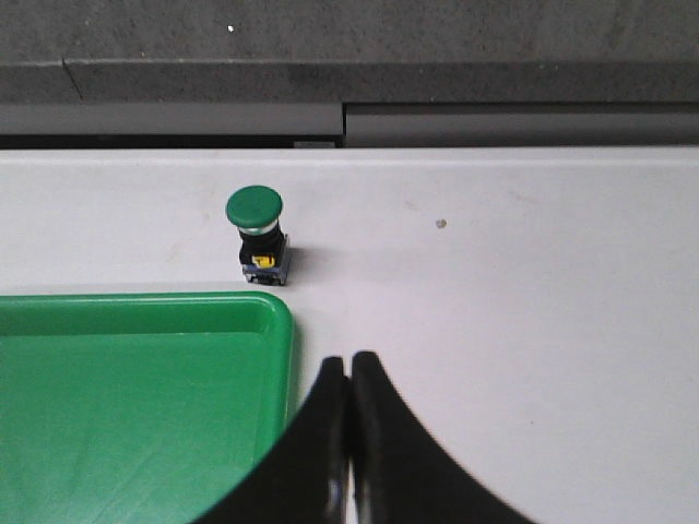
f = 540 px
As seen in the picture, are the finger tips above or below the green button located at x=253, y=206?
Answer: The finger tips appear below the green button located at x=253, y=206 in the picture.
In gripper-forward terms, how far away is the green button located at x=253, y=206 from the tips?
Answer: 246 millimetres in the pointing direction.
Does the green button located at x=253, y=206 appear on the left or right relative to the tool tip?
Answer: Left!
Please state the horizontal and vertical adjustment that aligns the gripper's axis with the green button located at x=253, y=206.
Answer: It's 66 millimetres to the left and 28 millimetres down.
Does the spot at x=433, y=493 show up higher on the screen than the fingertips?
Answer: No.
